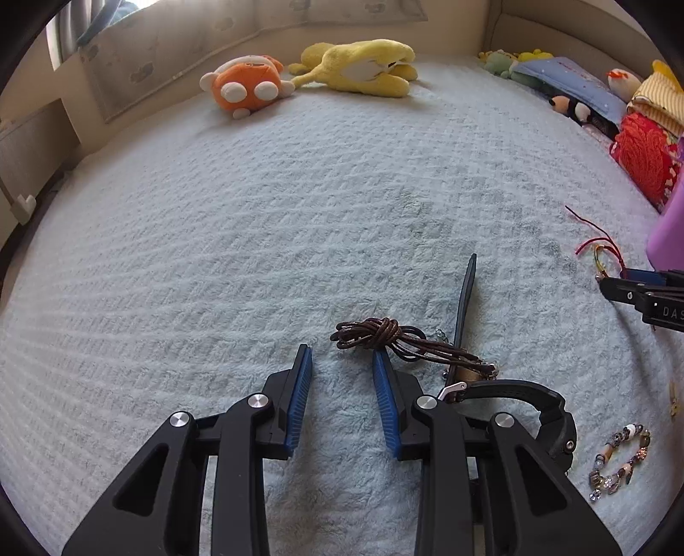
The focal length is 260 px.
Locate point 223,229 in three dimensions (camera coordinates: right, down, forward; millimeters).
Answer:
(-89, -43, 179)

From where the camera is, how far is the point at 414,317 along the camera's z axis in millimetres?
137

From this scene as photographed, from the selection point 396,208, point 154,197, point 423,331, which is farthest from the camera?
point 154,197

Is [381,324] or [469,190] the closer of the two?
[381,324]

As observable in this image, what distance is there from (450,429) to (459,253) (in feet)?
0.40

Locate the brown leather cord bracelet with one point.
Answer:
[385, 336]

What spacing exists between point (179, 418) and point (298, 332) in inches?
3.09

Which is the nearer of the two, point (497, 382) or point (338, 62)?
point (497, 382)

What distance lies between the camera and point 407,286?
14.7cm

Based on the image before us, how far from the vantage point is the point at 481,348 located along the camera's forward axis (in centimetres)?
12.5

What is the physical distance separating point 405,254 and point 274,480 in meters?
0.14

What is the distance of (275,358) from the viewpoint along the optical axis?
0.414 feet

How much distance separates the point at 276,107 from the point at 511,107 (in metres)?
0.46

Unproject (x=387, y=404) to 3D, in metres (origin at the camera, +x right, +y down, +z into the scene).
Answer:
(0.015, 0.040, 0.082)

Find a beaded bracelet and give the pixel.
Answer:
(620, 462)

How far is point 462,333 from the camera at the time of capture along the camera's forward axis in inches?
5.04

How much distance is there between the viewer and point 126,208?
218 mm

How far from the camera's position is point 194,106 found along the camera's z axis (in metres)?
0.42

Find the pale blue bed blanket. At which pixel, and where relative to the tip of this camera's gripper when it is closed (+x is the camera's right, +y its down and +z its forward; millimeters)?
[299, 223], offset (-30, -79, 47)

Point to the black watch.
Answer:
[513,398]

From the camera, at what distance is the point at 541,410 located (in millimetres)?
83
